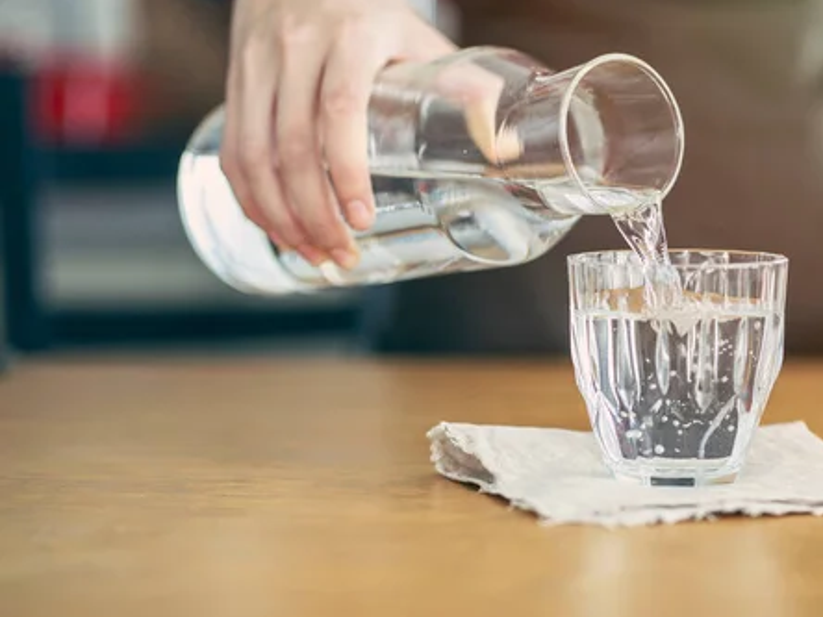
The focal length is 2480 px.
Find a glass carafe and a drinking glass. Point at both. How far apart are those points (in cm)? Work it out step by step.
Glass carafe: pixel (464, 171), depth ≈ 103.1 cm
Drinking glass: pixel (677, 360), depth ≈ 96.7 cm
Offset across the image ≈ 11.5 cm
Depth offset = 103.1 - 96.7 = 6.4 cm
Total distance = √(offset across the image² + depth offset²) = √(11.5² + 6.4²) = 13.2 cm
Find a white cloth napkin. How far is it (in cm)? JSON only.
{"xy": [610, 501], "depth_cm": 93.3}
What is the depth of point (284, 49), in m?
1.126
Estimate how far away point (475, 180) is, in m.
1.033
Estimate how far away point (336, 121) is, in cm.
106.5
